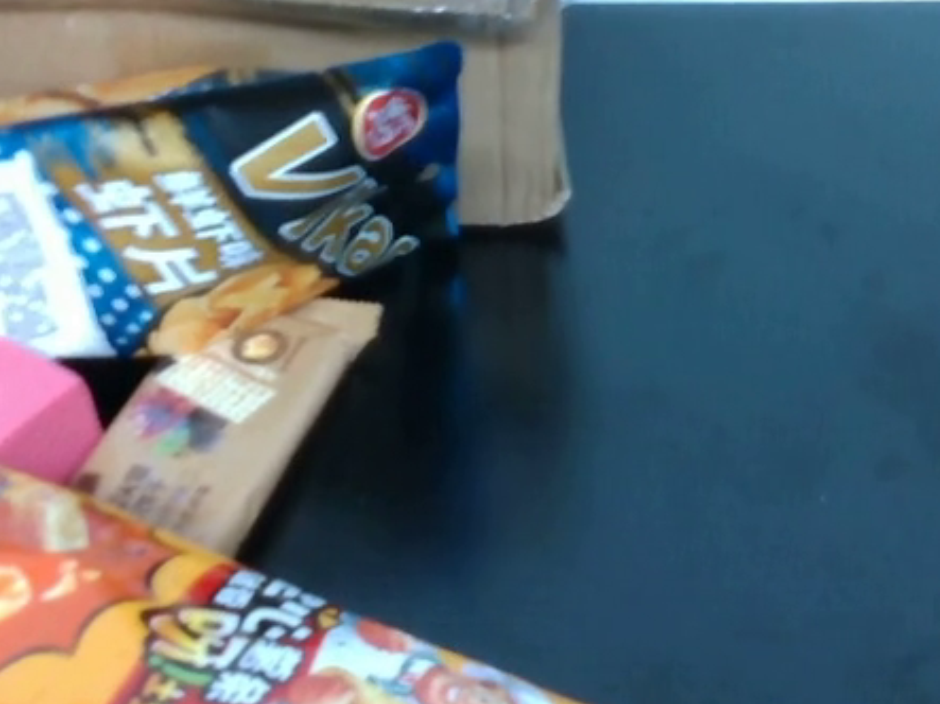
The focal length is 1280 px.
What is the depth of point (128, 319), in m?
0.399
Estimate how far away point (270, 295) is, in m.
0.421
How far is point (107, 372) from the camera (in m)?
0.422
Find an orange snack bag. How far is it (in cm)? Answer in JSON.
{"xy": [138, 673], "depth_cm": 27.3}
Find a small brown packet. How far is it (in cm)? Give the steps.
Location: (196, 454)
Edges: (172, 361), (299, 442)
Apparent size = √((299 − 172)² + (442 − 361)²) = 151 px
Actual size ≈ 5.0 cm
Depth = focal length × actual size / apparent size = 1280 × 5.0 / 151 = 42.4 cm
